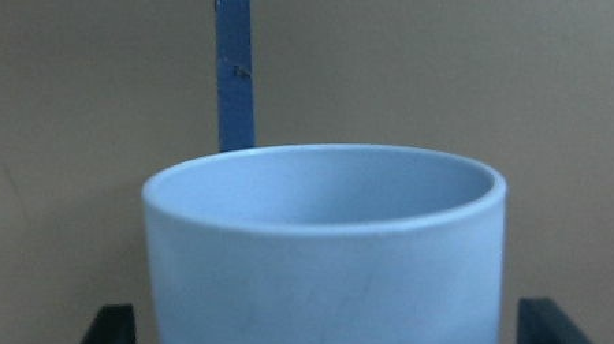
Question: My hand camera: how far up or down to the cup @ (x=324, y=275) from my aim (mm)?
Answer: Up: 32 millimetres

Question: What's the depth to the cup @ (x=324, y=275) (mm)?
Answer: 106 millimetres

